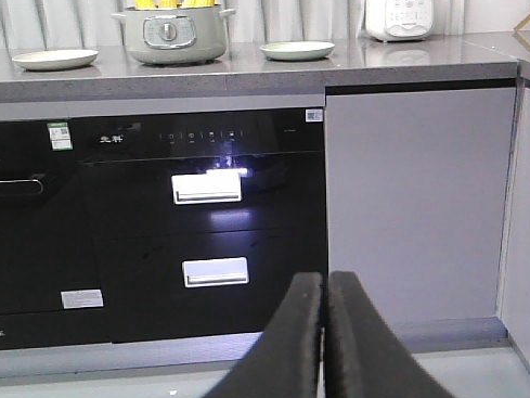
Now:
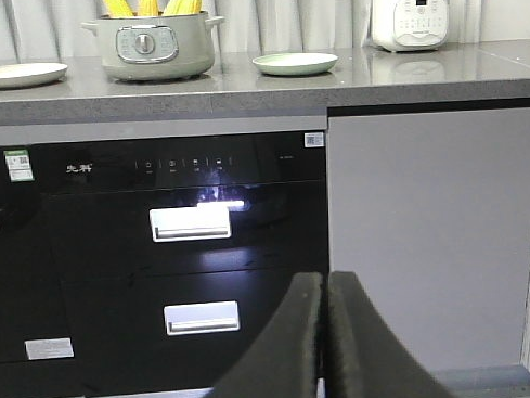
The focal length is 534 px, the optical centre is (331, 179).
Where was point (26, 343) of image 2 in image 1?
[62, 293]
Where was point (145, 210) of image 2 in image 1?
[168, 176]
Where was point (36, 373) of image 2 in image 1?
[70, 321]
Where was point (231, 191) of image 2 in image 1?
[242, 160]
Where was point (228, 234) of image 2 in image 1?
[239, 198]
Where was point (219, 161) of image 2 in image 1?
[232, 133]
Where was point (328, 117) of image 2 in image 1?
[326, 95]
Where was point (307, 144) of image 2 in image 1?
[307, 119]
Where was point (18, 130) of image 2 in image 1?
[60, 105]
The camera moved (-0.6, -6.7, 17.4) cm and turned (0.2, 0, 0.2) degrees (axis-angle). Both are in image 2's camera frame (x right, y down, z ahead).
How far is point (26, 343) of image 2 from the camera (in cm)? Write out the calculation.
Same point in image 1: (62, 293)
Lens distortion: small
Without the rotation = (62, 293) rotated by (-0.2, 0, -0.2) degrees = (62, 296)
Disparity in y = 296 - 343 = -47 px
Pixels from centre = 296 - 179 = 117 px
Depth = (focal length * move down - pixels from centre * move ahead) / disparity = (534 * (-6.7) - 117 * 17.4) / (-47) = (-3577.8 - 2035.8) / (-47) = -5613.6 / (-47) = 119.4 cm
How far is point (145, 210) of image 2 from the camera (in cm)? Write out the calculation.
Same point in image 1: (168, 176)
Lens distortion: small
Without the rotation = (168, 176) rotated by (-0.2, 0, -0.2) degrees = (168, 178)
Disparity in y = 178 - 210 = -32 px
Pixels from centre = 178 - 179 = -1 px
Depth = (focal length * move down - pixels from centre * move ahead) / disparity = (534 * (-6.7) - (-1) * 17.4) / (-32) = (-3577.8 - (-17.4)) / (-32) = -3560.4 / (-32) = 111.3 cm
